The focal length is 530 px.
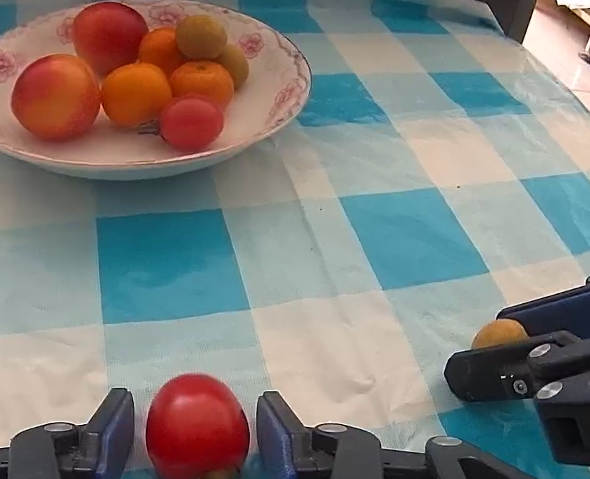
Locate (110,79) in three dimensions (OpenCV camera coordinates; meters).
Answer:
(-0.088, -0.081, 0.241)

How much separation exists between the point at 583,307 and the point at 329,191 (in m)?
0.132

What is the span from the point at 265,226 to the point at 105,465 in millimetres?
149

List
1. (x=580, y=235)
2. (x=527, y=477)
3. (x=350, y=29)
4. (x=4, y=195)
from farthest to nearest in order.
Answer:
(x=350, y=29) > (x=580, y=235) > (x=4, y=195) > (x=527, y=477)

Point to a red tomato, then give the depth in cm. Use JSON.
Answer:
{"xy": [197, 430], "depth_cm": 12.9}

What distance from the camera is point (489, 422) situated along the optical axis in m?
0.180

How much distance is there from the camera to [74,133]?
23.4cm

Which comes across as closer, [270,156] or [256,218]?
[256,218]

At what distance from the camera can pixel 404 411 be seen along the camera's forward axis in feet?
0.586

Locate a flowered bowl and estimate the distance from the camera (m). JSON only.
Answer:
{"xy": [289, 91], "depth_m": 0.267}

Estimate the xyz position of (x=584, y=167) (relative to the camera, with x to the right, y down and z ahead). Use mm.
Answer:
(190, -50, 304)

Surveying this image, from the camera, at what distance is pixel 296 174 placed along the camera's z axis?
0.261 meters

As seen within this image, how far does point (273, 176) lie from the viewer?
258mm

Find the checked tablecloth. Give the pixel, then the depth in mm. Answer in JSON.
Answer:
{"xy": [271, 246], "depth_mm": 226}

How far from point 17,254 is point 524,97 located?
0.344 meters

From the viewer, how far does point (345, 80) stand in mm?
335

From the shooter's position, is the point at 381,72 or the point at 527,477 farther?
the point at 381,72

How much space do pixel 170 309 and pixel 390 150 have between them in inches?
6.17

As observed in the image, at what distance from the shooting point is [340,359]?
0.625 ft

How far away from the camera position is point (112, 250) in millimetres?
210
